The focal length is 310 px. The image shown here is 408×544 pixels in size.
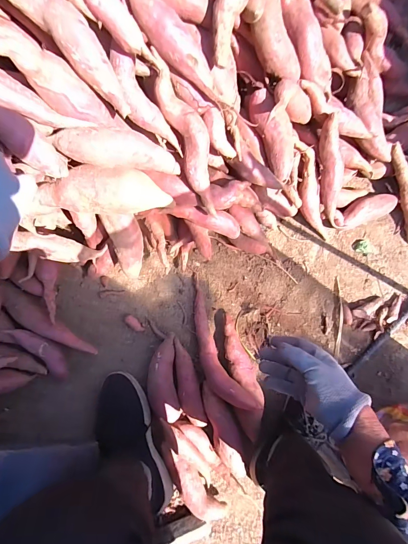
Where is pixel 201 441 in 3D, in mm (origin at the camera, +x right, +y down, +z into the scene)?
(-4, 309, 569)

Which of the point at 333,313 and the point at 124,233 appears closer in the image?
the point at 124,233

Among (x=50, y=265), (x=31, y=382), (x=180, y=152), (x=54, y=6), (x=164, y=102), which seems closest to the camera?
(x=54, y=6)

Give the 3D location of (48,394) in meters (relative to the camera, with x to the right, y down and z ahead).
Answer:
(-0.296, 0.232, 0.595)

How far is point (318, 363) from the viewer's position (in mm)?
376

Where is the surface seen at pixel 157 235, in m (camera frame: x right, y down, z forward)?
(-0.082, -0.064, 0.548)

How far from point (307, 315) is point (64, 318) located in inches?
18.57

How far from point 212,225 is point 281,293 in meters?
0.214

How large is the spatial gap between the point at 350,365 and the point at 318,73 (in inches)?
20.55

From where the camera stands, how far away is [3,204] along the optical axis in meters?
0.287

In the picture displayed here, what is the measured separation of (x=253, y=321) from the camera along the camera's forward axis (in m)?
0.613

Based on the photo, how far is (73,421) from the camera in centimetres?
59.9

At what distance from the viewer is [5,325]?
533 mm

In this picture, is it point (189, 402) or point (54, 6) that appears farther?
point (189, 402)

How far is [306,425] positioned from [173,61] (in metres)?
0.568

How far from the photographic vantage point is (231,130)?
1.523ft

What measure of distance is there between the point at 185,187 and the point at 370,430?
0.384 meters

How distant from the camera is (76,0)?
0.333 metres

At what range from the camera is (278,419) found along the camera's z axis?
55.9 centimetres

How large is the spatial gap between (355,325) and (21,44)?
0.665m

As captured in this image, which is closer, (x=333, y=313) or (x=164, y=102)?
(x=164, y=102)

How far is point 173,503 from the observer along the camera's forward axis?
0.580 meters

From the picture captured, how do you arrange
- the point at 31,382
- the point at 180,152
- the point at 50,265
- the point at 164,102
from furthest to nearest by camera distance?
the point at 31,382, the point at 50,265, the point at 180,152, the point at 164,102
